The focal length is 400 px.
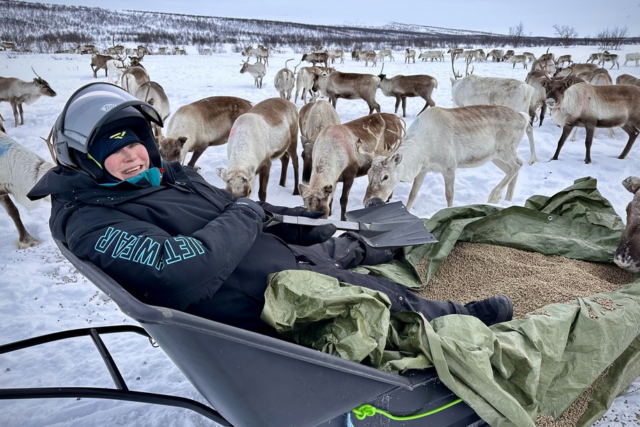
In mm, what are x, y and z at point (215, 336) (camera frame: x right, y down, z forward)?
(-285, 334, 1107)

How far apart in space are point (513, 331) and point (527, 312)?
62 cm

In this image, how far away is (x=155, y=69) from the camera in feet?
55.8

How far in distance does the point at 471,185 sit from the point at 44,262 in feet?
16.9

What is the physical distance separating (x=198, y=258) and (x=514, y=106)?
8.84 metres

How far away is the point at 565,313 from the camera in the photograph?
198 cm

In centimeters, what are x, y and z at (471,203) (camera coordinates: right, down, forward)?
(199, -14, 525)

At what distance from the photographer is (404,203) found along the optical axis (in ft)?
17.4

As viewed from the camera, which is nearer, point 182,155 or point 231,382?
point 231,382

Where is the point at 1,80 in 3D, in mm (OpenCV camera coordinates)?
(-7422, -3105, 9560)

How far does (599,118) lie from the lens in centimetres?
680

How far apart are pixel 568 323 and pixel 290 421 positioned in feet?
4.67

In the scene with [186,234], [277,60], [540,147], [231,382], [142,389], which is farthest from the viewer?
[277,60]

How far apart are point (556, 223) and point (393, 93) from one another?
8995 mm

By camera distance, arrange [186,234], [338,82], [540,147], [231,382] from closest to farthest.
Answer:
[231,382] → [186,234] → [540,147] → [338,82]

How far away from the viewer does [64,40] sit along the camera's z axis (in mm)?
23392

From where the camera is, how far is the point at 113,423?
74.2 inches

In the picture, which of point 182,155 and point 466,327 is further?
point 182,155

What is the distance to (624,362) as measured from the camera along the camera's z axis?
208 cm

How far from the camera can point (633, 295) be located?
7.11ft

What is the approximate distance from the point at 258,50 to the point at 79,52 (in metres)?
9.82

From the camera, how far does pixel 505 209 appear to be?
316 cm

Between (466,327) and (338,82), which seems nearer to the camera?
(466,327)
